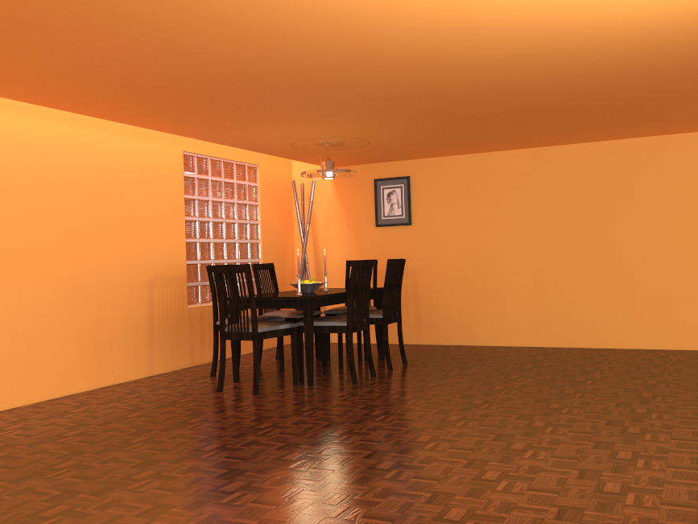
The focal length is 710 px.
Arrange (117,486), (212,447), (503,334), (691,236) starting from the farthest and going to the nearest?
(503,334) > (691,236) > (212,447) > (117,486)

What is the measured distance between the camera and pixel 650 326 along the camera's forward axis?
571cm

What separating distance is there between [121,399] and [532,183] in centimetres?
375

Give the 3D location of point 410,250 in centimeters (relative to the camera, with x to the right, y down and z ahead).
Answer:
(57, -11, 663)

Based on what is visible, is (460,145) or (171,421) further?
(460,145)

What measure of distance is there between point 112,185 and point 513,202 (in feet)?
10.8

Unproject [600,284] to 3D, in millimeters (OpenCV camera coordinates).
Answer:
(2088, 187, 5875)

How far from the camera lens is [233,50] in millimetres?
3039

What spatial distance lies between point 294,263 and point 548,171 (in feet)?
8.65

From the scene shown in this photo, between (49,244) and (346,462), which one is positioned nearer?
(346,462)

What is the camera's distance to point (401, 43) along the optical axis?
3.00 m

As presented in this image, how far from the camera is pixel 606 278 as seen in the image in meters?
5.85

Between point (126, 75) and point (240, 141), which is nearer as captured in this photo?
point (126, 75)

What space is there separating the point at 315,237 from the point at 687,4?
478 centimetres

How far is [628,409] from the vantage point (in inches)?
142

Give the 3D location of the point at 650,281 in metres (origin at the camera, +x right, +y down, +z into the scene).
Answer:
(2.43, 0.16, 5.71)

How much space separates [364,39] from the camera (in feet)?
9.66

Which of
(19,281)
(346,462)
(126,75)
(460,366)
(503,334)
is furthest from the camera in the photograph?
(503,334)

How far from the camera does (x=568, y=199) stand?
19.6ft

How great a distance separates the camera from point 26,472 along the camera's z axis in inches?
114

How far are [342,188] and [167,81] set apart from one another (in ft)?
11.5

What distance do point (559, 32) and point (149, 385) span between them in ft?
11.3

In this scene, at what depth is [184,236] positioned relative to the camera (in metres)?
5.68
